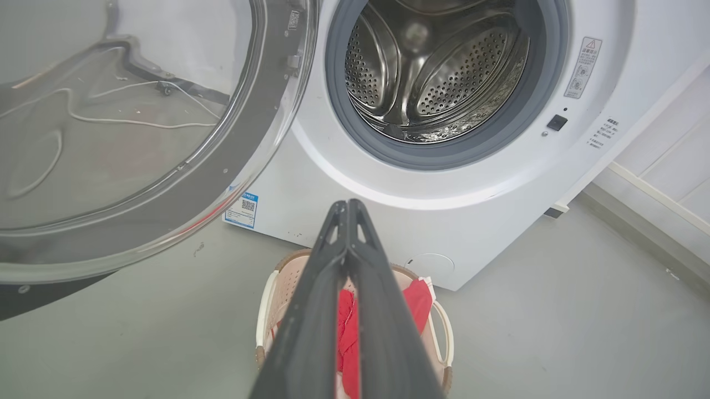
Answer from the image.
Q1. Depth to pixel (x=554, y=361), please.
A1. Somewhere near 65.8 cm.

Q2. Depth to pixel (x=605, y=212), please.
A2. Somewhere near 138.2 cm.

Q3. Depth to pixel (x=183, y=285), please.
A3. Somewhere near 52.5 cm.

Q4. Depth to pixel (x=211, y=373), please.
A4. Somewhere near 43.6 cm.

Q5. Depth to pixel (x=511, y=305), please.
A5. Somewhere near 75.4 cm.

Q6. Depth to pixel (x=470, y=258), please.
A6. Somewhere near 60.6 cm.

